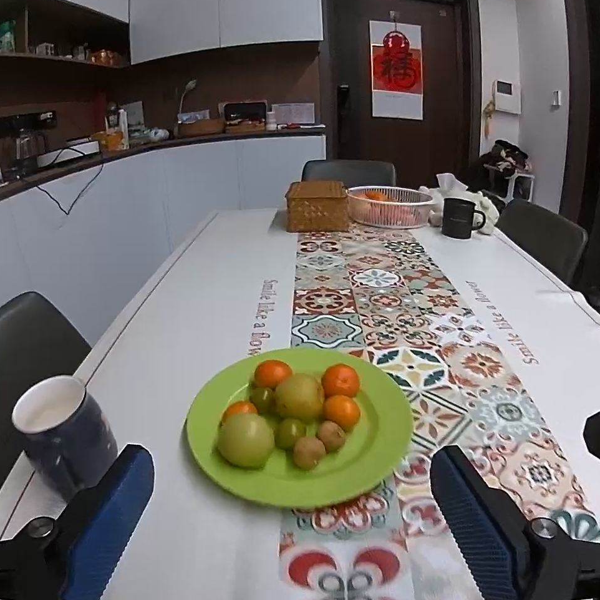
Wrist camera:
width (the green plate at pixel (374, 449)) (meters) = 0.215
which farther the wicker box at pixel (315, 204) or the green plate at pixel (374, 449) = wicker box
